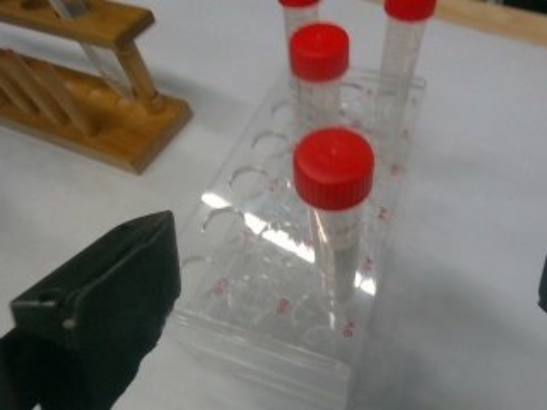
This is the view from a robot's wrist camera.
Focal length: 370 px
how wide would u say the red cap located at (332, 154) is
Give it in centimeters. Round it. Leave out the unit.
2
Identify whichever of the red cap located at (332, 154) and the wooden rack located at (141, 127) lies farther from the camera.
wooden rack
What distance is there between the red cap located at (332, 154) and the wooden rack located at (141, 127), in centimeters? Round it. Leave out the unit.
22
